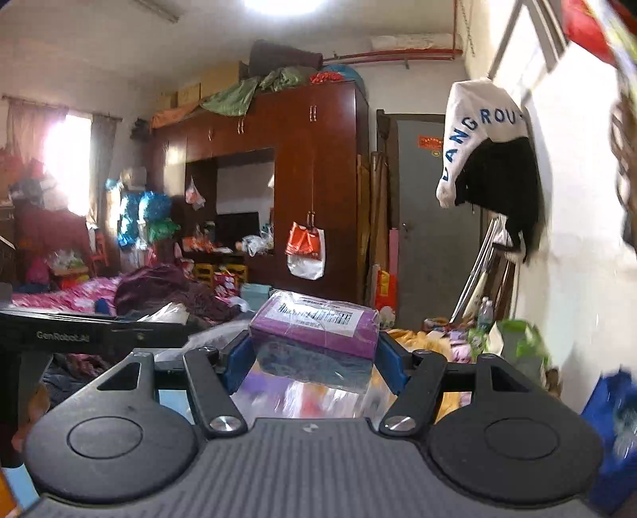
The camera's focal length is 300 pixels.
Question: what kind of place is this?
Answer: a cluttered room in a home

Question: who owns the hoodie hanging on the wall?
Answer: can't tell from the photo

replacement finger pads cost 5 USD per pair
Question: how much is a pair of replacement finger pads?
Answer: A pair costs 5 USD.

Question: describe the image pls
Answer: A gripper holds a purple and clear plastic-wrapped pack in a cluttered room with a big brown wardrobe, a grey door and a black and white hoodie hanging on the right.

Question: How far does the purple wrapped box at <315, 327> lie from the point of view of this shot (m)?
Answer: 0.12 meters

